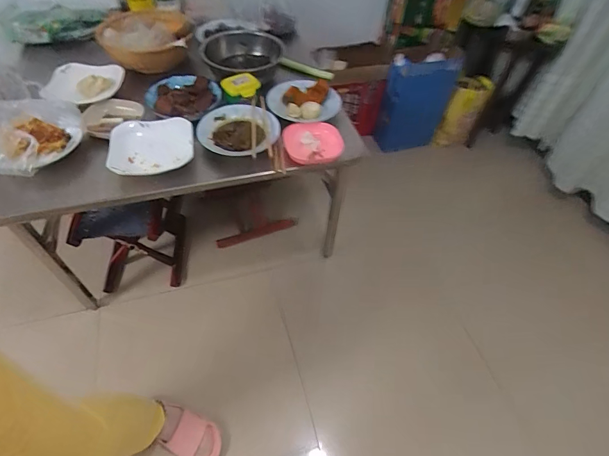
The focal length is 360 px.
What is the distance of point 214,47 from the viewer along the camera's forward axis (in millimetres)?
1200

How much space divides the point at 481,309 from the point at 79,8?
2128 mm

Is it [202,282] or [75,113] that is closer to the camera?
[75,113]

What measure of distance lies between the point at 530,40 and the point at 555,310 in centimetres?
113.3

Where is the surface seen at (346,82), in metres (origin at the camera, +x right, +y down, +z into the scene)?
(0.184, -0.637, 1.597)

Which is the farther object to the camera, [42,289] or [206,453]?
[42,289]

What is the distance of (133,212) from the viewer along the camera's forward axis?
1087mm

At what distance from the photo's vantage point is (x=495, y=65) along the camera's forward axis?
152.8 cm

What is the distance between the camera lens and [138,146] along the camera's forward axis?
0.897m

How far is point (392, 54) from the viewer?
5.166ft

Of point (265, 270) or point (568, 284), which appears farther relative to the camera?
point (568, 284)

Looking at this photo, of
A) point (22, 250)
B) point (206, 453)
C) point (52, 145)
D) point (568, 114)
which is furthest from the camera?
point (22, 250)

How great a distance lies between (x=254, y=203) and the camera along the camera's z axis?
1.454m

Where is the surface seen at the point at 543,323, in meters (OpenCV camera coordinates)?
(1.059, 0.421, 1.609)

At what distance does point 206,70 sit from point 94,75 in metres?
0.343

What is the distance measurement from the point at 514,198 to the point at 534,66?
0.608 meters

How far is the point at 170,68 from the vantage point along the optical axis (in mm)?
1119

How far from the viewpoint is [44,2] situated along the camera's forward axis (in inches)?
49.53

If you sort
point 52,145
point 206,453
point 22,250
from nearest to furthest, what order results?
point 52,145, point 206,453, point 22,250

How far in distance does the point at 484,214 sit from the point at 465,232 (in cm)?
14.2

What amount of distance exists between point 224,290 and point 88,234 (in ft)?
1.717

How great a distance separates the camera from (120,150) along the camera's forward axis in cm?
89.3

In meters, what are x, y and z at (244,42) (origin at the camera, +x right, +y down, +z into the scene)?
(-0.197, -0.611, 1.197)
